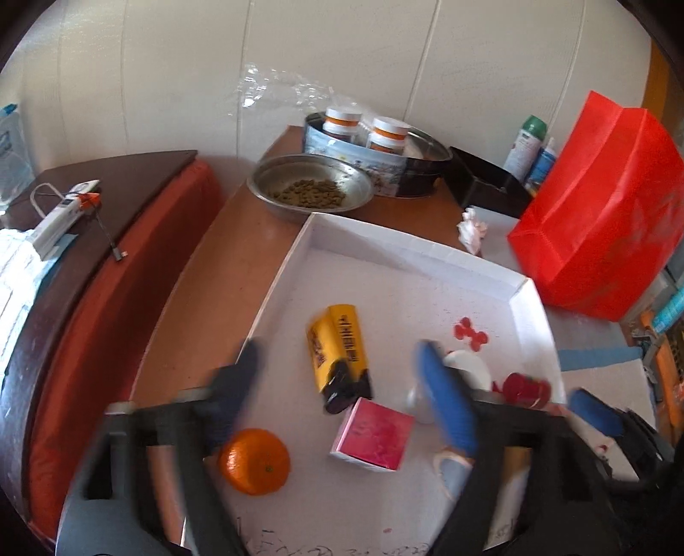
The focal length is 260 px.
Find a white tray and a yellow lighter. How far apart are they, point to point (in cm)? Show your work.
White tray: at (410, 243), depth ≈ 24.5 cm
Yellow lighter: at (340, 354), depth ≈ 17.5 cm
Gap across the image ≈ 10.9 cm
Depth gap = 24.5 - 17.5 = 7.0 cm
Total distance = √(gap across the image² + depth gap²) = √(10.9² + 7.0²) = 13.0 cm
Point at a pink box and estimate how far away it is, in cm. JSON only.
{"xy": [372, 434], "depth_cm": 11.1}
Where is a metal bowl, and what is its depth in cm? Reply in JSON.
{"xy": [309, 186], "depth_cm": 34.1}
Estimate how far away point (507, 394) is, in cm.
17.2
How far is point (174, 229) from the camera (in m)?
0.45
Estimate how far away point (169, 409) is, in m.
0.06
